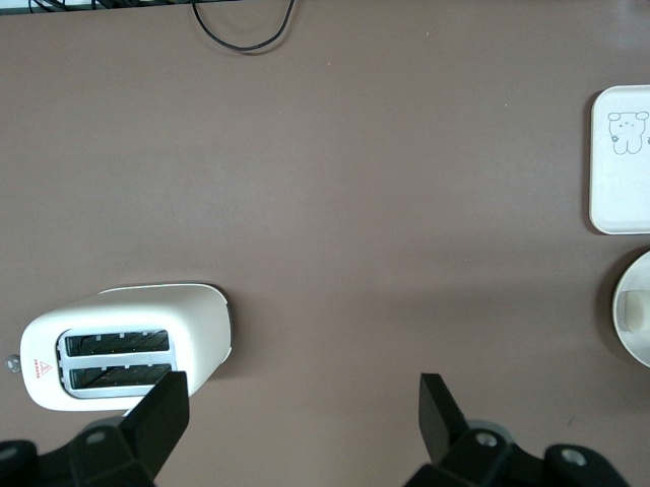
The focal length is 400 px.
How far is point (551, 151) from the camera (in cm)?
60.0
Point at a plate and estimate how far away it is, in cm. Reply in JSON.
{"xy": [620, 202], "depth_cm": 60.0}
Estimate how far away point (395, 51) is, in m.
0.595
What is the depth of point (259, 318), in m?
0.629
